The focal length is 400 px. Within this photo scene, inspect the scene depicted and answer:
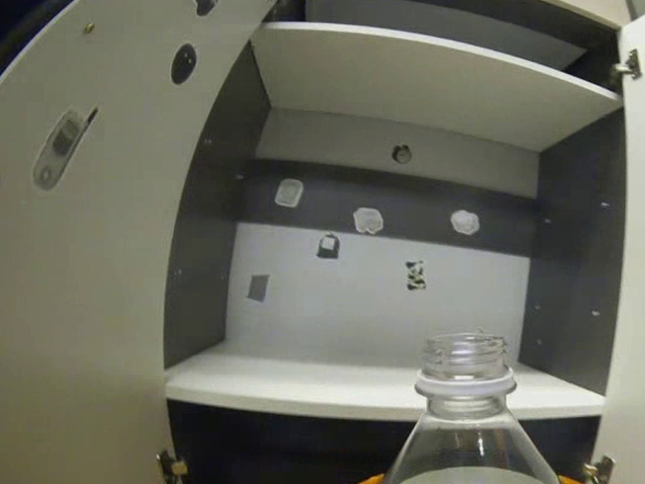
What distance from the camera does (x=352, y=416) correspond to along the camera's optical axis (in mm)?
296

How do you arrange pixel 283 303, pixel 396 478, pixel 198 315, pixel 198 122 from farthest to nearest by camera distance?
pixel 283 303 > pixel 198 315 > pixel 198 122 > pixel 396 478

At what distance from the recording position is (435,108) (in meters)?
0.55

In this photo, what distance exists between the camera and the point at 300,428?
20.85 inches

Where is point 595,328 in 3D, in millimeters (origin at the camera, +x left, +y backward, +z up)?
(-312, -355, -108)

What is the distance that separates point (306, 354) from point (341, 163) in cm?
32.7

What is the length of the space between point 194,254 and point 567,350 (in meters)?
0.49

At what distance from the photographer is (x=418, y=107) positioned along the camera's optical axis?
55.9cm

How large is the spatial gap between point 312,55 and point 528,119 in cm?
33.5

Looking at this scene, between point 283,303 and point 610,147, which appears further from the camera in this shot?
point 283,303

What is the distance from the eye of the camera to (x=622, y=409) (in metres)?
0.26

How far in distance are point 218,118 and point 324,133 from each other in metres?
0.23

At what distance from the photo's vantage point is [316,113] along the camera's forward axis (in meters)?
0.62

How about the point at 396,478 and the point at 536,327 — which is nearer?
the point at 396,478

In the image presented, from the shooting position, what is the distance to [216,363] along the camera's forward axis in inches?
16.74

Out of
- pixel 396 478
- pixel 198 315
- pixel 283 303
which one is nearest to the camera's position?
pixel 396 478

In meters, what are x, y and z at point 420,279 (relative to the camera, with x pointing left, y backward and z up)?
(-0.151, -0.579, -0.064)

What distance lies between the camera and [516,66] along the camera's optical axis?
38.4 cm

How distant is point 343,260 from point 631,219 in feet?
1.31

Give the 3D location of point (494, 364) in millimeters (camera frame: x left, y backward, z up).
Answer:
(-46, -94, -38)

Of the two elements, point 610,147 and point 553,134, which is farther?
point 553,134

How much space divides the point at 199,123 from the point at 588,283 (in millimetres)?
481

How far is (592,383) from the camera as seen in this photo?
337 mm
